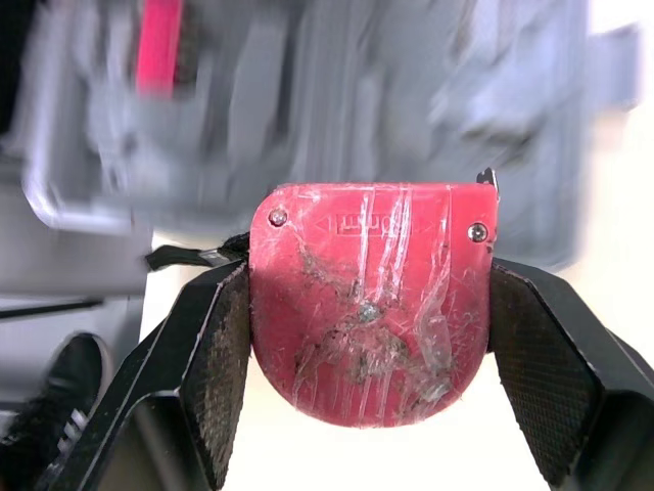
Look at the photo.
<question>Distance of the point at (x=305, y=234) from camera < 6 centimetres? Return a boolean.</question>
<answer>false</answer>
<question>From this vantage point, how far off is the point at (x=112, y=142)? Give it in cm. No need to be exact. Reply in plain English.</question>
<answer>By my estimate, the point at (x=112, y=142) is 18 centimetres from the camera.</answer>
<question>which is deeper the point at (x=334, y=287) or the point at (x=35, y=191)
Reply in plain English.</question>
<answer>In this photo, of the point at (x=334, y=287) and the point at (x=35, y=191), the more distant one is the point at (x=35, y=191).</answer>
